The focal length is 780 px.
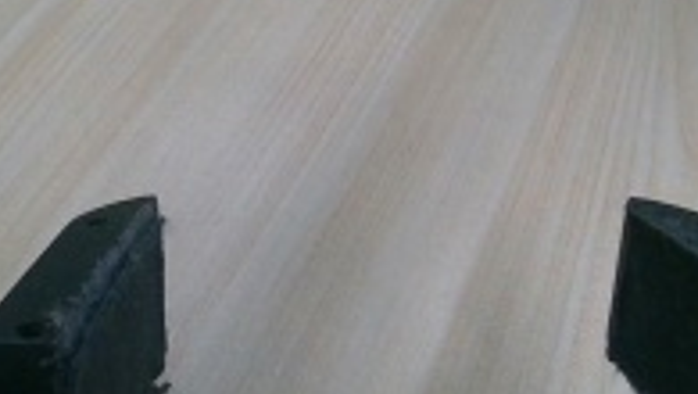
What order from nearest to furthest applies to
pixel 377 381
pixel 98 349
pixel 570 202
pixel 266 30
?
pixel 98 349 < pixel 377 381 < pixel 570 202 < pixel 266 30

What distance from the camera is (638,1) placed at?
0.20 m

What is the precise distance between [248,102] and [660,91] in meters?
0.10

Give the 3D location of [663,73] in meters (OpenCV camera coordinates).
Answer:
(0.074, -0.029, 0.185)

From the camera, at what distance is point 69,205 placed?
0.16 metres

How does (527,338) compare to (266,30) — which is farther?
(266,30)

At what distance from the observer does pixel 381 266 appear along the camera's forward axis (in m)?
0.15

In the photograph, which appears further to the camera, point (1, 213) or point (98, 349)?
point (1, 213)

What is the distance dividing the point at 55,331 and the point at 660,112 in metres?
0.15

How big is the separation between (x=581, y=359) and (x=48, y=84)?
13.1cm

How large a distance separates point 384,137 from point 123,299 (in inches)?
3.86

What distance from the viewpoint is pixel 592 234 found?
0.524ft

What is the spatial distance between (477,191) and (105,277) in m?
0.10

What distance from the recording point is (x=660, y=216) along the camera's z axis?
0.09m

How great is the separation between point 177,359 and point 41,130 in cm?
6.5

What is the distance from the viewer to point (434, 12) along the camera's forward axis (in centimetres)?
19.5

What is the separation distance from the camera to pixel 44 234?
0.512 feet

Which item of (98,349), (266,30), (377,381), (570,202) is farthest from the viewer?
(266,30)

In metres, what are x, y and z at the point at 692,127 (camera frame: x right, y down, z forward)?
(0.077, -0.016, 0.176)

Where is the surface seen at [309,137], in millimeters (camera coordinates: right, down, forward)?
(-9, -13, 172)

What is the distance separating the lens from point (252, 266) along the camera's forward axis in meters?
0.15

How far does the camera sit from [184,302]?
149 mm

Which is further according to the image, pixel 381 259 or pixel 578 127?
pixel 578 127
